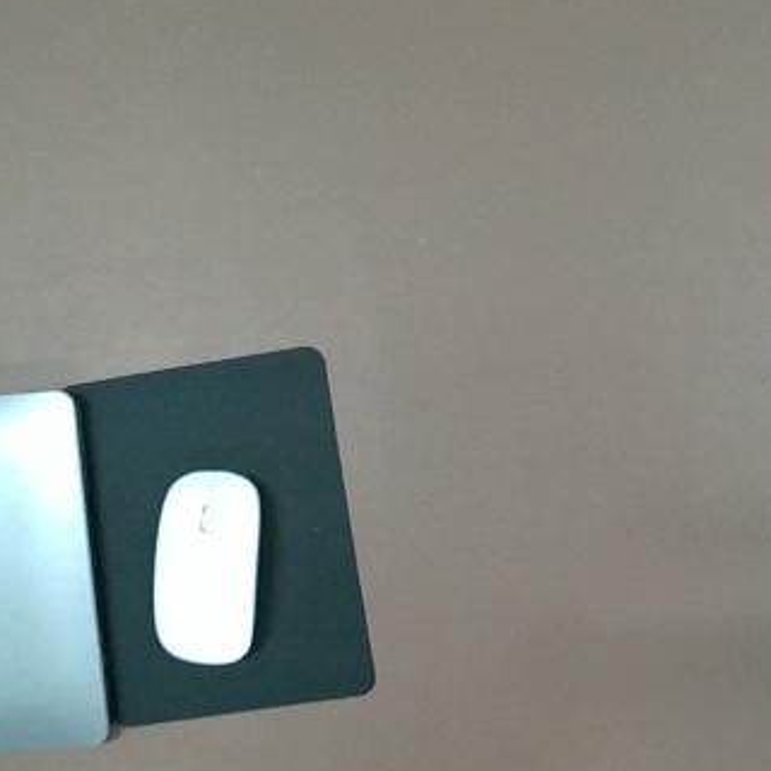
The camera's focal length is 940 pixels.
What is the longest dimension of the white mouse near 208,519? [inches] 4.4
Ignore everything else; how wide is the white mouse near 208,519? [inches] 2.3
